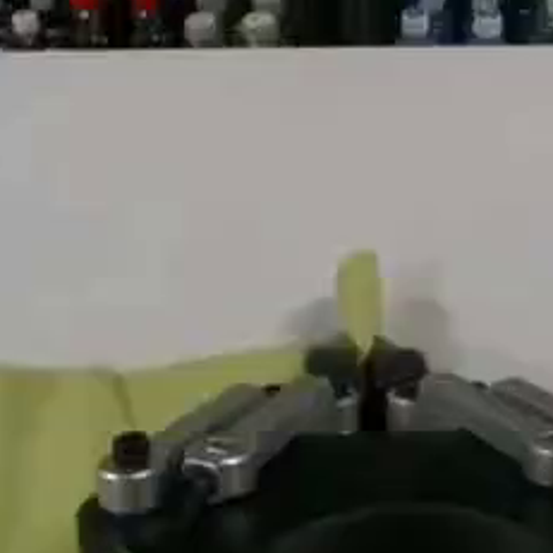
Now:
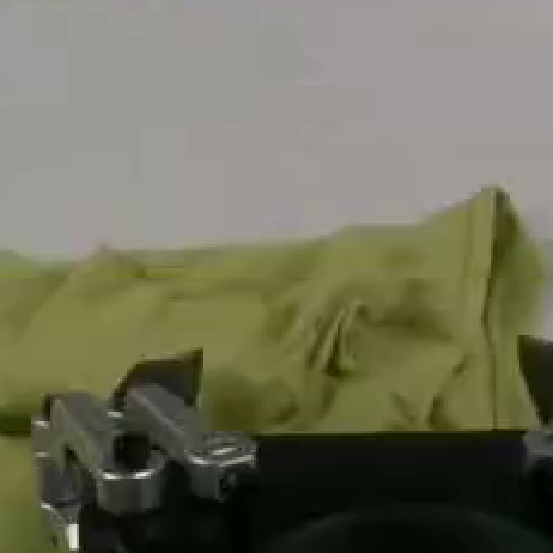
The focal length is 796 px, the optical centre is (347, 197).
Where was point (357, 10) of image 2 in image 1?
[507, 167]
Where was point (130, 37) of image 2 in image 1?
[100, 221]
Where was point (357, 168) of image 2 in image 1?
out of view
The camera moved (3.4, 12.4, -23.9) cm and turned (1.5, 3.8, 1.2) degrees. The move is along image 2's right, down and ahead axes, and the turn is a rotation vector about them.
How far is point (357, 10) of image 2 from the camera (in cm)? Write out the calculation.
Same point in image 1: (507, 167)
Lens distortion: small
With the camera's turn undone = (507, 167) rotated by (-1.5, -3.8, -1.2) degrees = (452, 185)
Disparity in y = 185 - 10 = 175 px
Pixels from centre = 185 - 197 = -12 px
Depth = (focal length × move down - pixels from centre × move ahead) / disparity = (796 × 12.4 - (-12) × (-23.9)) / 175 = (9870.4 - 286.8) / 175 = 9583.6 / 175 = 54.8 cm
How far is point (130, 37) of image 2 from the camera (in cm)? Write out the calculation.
Same point in image 1: (100, 221)
Lens distortion: small
With the camera's turn undone = (100, 221) rotated by (-1.5, -3.8, -1.2) degrees = (41, 249)
Disparity in y = 249 - 37 = 212 px
Pixels from centre = 249 - 197 = 52 px
Depth = (focal length × move down - pixels from centre × move ahead) / disparity = (796 × 12.4 - 52 × (-23.9)) / 212 = (9870.4 - (-1242.8)) / 212 = 11113.2 / 212 = 52.4 cm
